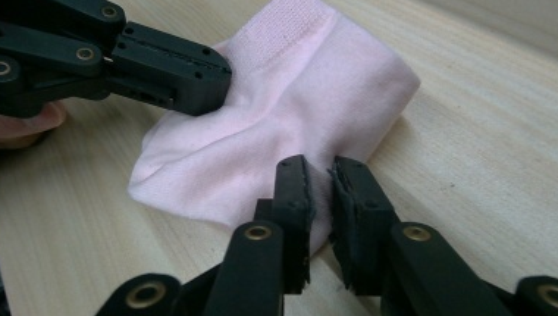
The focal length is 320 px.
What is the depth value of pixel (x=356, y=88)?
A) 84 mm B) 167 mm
A)
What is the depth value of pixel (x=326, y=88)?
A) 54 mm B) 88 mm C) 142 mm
B)
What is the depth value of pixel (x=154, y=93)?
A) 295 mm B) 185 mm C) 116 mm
C)
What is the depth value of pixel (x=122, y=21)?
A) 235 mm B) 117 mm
B)
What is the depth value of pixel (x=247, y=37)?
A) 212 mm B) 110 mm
B)
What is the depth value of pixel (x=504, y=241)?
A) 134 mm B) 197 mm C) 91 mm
C)
